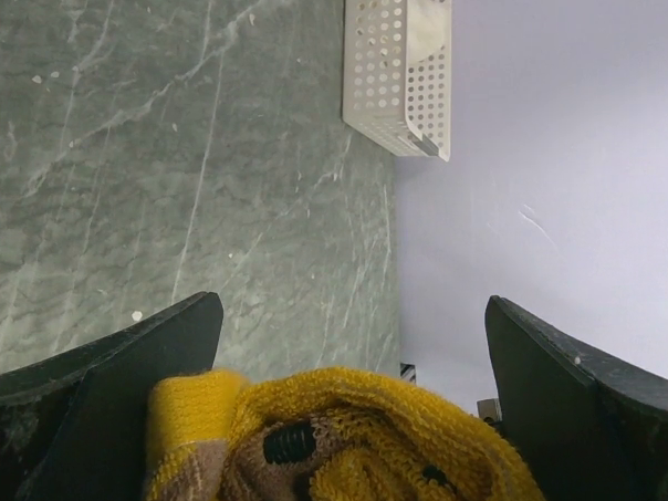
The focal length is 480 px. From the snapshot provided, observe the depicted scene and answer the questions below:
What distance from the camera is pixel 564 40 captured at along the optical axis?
0.638 metres

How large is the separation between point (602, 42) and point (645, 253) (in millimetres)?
295

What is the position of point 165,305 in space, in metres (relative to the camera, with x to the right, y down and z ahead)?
(-0.115, 0.038, 0.336)

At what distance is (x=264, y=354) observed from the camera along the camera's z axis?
437 mm

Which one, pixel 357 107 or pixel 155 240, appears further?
pixel 357 107

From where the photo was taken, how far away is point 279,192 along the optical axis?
0.454m

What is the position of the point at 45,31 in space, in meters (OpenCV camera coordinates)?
(-0.151, -0.116, 0.262)

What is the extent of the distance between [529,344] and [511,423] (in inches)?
1.13

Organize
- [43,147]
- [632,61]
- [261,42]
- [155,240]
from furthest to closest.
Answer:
[632,61]
[261,42]
[155,240]
[43,147]

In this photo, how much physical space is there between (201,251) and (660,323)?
24.26 inches

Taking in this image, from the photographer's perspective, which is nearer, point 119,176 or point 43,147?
point 43,147

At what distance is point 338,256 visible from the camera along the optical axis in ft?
1.845

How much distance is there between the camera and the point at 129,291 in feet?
1.016

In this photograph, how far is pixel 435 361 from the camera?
0.796m

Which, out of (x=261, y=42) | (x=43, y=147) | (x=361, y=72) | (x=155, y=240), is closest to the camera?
(x=43, y=147)

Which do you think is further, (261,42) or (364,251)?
(364,251)

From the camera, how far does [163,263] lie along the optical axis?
1.092 feet

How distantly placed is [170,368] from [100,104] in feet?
0.754

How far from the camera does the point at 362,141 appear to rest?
618 mm

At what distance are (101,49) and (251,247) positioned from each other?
0.185 metres

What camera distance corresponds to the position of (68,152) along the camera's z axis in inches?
10.77

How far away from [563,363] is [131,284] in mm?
281

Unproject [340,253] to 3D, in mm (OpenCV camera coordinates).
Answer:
(8, 4, 566)
